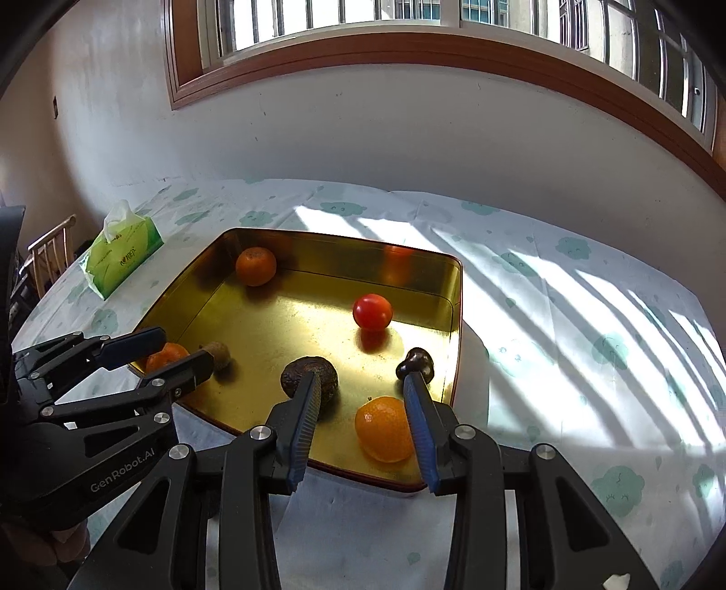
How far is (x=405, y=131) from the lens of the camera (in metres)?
0.45

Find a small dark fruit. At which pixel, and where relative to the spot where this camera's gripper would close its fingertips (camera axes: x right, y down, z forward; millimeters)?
[415, 361], offset (35, -1, 54)

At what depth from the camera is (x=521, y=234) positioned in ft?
1.09

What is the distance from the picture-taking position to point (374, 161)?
1.700ft

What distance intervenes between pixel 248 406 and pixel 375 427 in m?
0.10

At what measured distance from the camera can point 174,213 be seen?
432 mm

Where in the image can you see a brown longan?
(218, 354)

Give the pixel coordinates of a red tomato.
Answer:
[372,311]

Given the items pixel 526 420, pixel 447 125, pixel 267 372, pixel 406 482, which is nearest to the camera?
pixel 406 482

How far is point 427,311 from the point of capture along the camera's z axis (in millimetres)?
242

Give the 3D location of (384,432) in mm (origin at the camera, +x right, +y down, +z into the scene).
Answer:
(12, 68, 142)

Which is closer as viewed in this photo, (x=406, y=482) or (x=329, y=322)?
(x=406, y=482)

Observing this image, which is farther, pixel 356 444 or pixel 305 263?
pixel 305 263

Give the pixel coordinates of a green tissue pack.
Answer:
[123,257]

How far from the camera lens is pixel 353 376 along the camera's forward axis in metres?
0.20

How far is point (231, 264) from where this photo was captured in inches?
11.16

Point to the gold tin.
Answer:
(454,325)

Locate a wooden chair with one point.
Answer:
[50, 254]

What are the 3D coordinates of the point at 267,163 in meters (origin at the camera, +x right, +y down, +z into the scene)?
(-0.238, -0.363, 0.606)

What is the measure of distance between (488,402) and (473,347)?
0.05 m

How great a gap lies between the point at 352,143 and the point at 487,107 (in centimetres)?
28.0

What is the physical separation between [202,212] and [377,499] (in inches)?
19.28

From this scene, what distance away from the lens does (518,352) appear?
0.685 ft
